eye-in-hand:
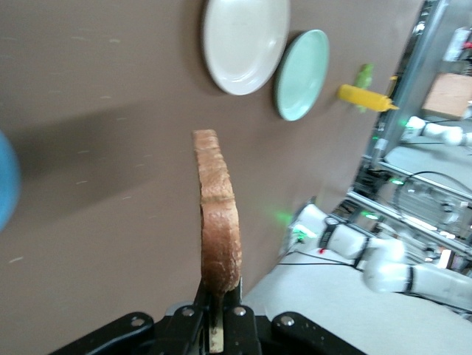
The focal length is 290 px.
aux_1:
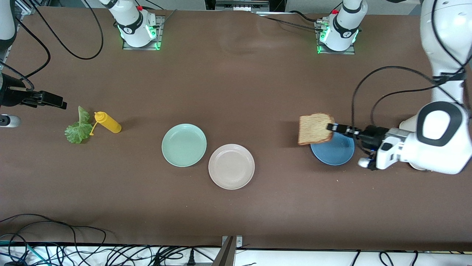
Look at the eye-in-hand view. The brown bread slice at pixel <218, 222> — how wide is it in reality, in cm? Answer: 1.7 cm
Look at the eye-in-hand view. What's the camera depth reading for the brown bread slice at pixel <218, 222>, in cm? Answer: 12.8 cm
